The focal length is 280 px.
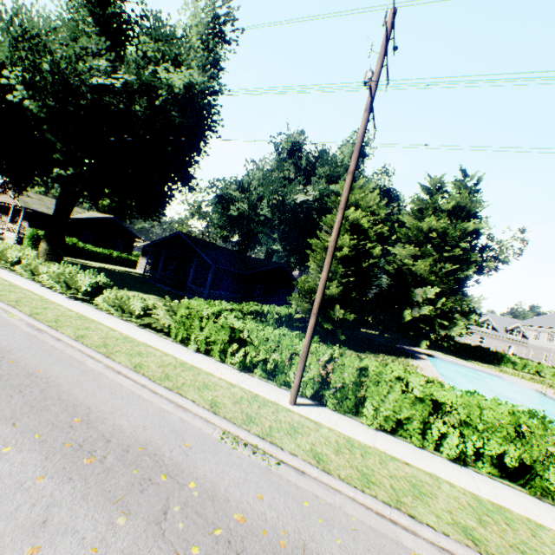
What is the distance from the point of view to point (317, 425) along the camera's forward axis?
7.10m

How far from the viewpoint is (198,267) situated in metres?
33.0

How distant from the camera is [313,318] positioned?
7949mm

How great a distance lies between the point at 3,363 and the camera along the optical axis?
633 cm

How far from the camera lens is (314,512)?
4.41 meters

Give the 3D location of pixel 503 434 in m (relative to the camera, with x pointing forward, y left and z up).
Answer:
(6.69, -5.45, -3.77)

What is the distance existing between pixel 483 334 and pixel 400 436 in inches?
2499

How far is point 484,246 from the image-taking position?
35562 millimetres

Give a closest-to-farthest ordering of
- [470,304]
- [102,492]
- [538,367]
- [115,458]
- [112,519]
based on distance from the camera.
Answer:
[112,519], [102,492], [115,458], [470,304], [538,367]

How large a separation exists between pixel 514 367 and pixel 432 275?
1968cm

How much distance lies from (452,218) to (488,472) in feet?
119

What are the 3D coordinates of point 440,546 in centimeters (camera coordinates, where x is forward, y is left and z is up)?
(436, -256, -423)

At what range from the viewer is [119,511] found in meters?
3.57

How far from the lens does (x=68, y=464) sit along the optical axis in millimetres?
4078

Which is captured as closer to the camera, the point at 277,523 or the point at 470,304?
the point at 277,523

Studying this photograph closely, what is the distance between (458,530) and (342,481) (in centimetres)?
197

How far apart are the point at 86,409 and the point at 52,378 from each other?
5.13ft

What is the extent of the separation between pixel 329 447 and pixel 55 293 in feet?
47.7

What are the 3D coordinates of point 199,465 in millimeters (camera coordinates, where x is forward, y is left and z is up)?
(4770, 1334, -3227)

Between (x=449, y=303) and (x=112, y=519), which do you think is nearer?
(x=112, y=519)

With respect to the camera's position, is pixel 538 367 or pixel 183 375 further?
pixel 538 367

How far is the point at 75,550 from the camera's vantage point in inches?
118

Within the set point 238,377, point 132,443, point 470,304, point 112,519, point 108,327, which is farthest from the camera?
point 470,304
